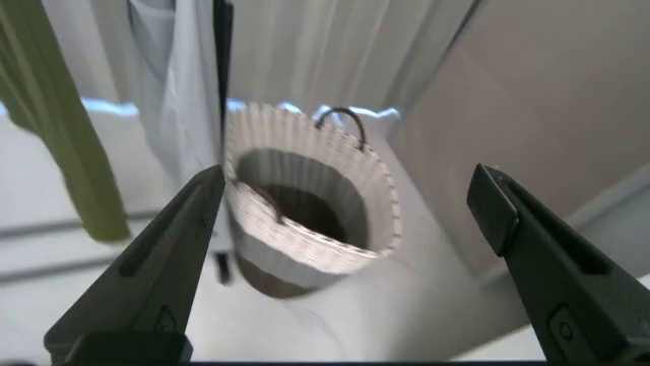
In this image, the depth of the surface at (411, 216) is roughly 142.5 cm.
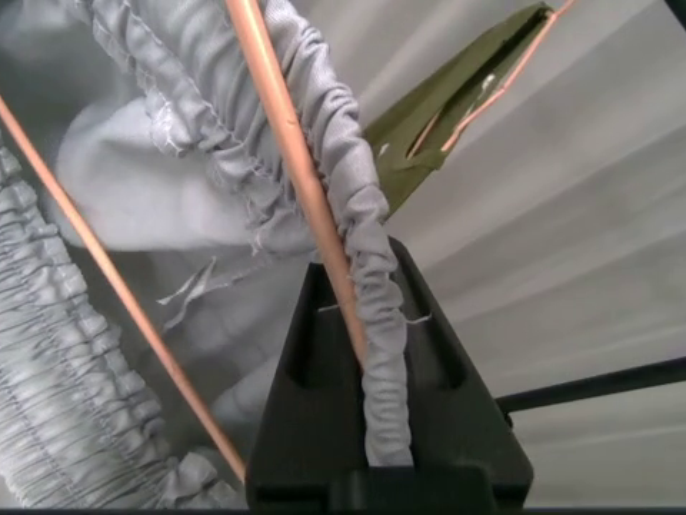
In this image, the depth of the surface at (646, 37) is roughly 82.0 cm.
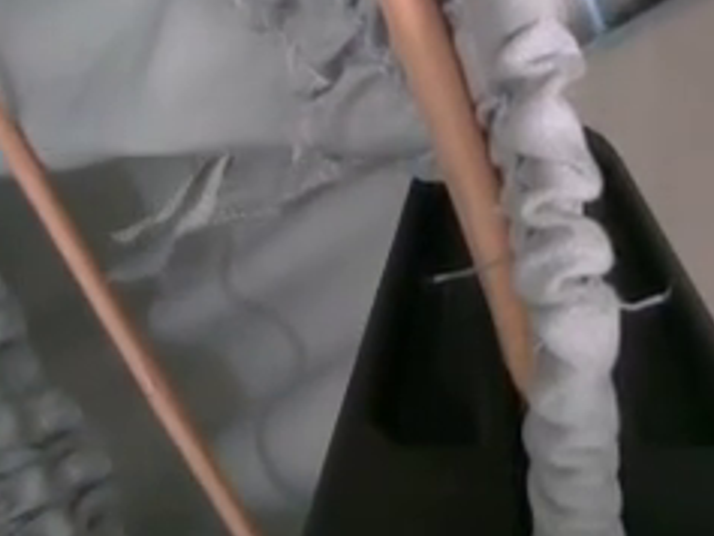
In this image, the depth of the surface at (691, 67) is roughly 127.9 cm.
